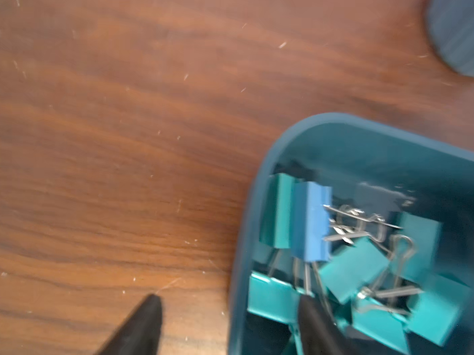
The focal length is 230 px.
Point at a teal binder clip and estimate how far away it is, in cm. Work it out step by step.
Location: (437, 305)
Edge pixels: (421, 336), (448, 277)
Apparent size = √((448 − 421)² + (336 − 277)²) = 65 px
True size ≈ 4.7 cm
Distance = focal length × true size / apparent size = 230 × 4.7 / 65 = 16.6 cm
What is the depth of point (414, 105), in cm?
22.0
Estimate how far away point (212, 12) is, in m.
0.194
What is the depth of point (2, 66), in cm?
16.0
